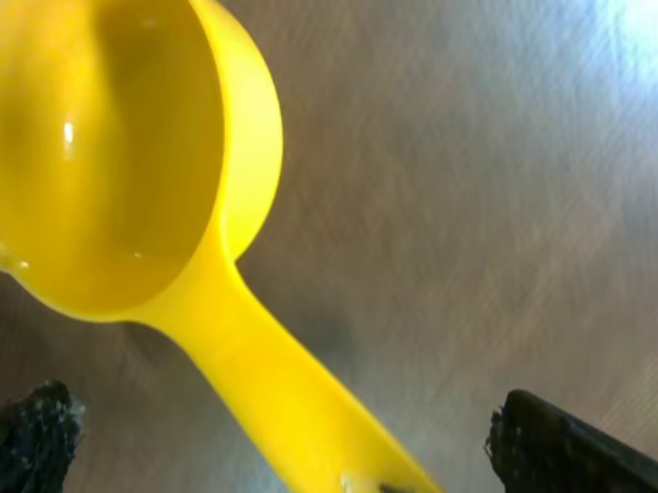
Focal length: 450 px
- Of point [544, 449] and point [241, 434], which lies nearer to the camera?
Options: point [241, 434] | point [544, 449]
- point [544, 449]
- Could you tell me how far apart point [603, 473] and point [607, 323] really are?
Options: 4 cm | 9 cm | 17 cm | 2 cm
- 9 cm
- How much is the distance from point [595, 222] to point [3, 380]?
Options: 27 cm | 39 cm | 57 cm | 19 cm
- 19 cm
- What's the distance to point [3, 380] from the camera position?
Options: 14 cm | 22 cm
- 14 cm
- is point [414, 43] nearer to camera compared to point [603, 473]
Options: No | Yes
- No
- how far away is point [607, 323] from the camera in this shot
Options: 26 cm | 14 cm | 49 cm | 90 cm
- 14 cm
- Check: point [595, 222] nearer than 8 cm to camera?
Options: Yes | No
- No
